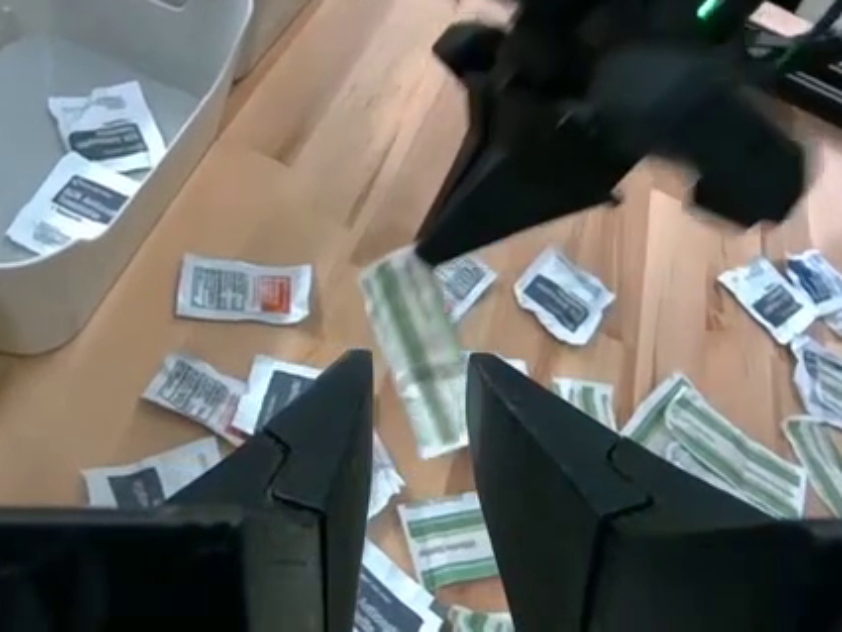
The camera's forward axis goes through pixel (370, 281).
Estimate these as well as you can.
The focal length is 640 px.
Compute the offset of the green-and-white strip sachet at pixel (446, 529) from the fingertips (where they meet when closed) in the camera frame, x right, y down, z forward, in m.
Answer: [0.023, 0.088, 0.165]
